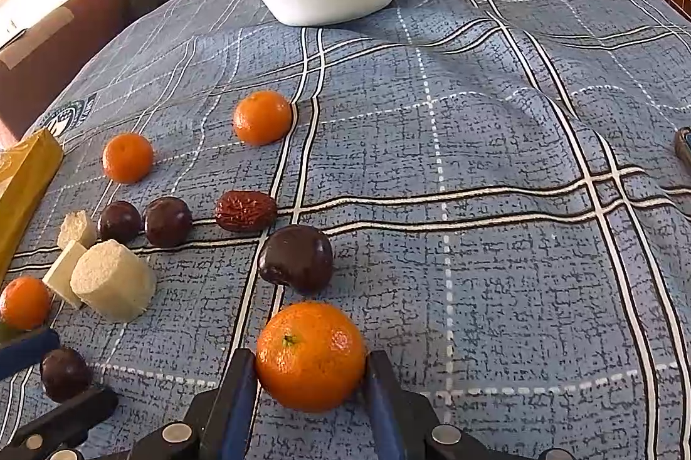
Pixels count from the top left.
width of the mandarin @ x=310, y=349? roughly 3.3 centimeters
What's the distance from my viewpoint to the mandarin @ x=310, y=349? That's 10.6 centimeters.
